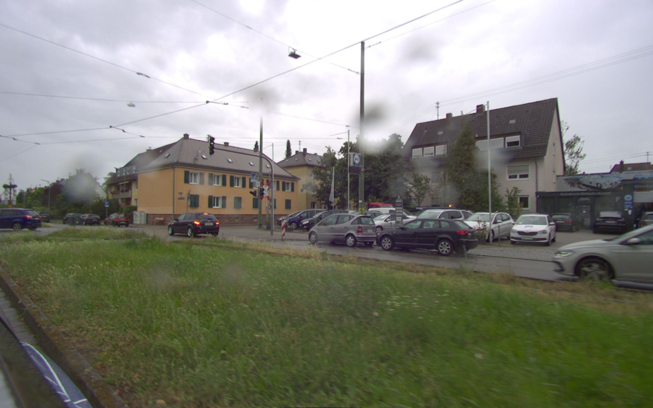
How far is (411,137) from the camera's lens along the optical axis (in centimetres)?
4535

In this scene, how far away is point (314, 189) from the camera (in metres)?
58.0

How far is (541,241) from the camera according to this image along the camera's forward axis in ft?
52.2

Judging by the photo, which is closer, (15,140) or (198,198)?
(15,140)

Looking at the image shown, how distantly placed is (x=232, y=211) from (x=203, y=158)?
24.5 feet

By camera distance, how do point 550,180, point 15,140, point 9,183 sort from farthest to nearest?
point 9,183, point 550,180, point 15,140

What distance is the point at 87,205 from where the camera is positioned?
202 feet

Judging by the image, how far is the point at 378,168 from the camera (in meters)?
43.7

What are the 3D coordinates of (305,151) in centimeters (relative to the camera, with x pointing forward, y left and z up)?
(6598, 318, 968)

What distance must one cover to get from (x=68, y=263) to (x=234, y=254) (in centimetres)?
445

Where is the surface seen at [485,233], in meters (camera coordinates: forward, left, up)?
(16.73, -8.08, -1.48)

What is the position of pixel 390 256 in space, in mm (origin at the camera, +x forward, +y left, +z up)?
(12189, -2484, -1863)

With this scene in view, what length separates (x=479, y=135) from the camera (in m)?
38.5

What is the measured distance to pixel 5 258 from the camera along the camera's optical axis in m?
9.06

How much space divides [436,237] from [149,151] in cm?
6867

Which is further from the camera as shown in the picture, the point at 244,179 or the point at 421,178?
the point at 244,179

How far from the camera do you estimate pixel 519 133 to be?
33748 mm

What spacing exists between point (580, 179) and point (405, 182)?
1833 cm

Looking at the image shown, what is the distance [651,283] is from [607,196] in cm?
2755

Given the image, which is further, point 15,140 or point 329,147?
point 329,147

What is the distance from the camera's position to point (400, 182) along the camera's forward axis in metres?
35.9

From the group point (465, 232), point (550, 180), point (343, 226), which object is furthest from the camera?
point (550, 180)

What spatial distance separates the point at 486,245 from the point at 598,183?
28.3 metres
